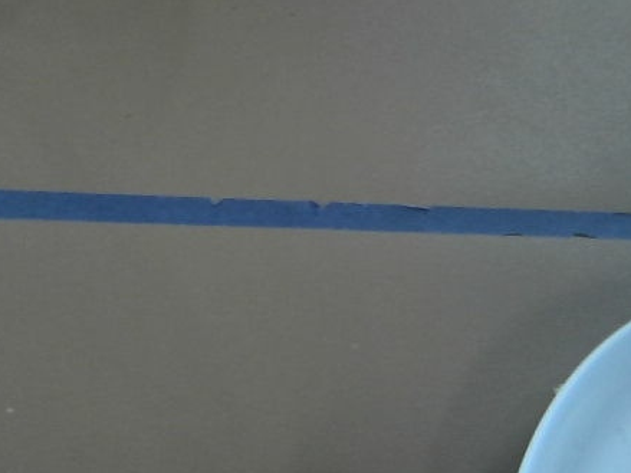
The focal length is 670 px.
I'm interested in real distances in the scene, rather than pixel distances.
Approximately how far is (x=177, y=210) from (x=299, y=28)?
3.36 inches

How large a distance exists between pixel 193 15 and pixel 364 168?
0.085m

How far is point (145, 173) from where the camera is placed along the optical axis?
212 mm

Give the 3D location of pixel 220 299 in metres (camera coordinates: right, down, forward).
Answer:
(-0.028, 0.019, 0.197)

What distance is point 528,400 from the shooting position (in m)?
0.195

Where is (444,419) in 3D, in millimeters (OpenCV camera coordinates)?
(37, 52, 190)

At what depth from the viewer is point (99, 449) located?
0.580 feet

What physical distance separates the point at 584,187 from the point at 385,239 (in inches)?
2.93

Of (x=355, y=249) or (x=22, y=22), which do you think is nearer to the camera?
(x=355, y=249)

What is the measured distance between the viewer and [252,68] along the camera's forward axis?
233 mm

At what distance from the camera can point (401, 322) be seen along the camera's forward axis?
20.1 centimetres

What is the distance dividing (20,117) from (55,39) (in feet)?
0.107

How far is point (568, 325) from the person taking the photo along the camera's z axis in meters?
0.206

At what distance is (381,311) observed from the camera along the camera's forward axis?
7.93 inches

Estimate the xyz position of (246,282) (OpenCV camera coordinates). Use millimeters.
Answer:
(-21, 14, 200)

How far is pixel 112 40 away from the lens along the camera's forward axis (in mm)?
231

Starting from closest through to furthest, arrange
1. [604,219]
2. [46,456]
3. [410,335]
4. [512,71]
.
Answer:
[46,456] → [410,335] → [604,219] → [512,71]

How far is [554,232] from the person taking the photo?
220 millimetres

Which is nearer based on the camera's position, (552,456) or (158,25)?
(552,456)

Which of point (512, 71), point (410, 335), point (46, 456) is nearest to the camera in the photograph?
point (46, 456)

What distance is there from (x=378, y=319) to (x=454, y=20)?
0.124 m

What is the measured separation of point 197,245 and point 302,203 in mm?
36
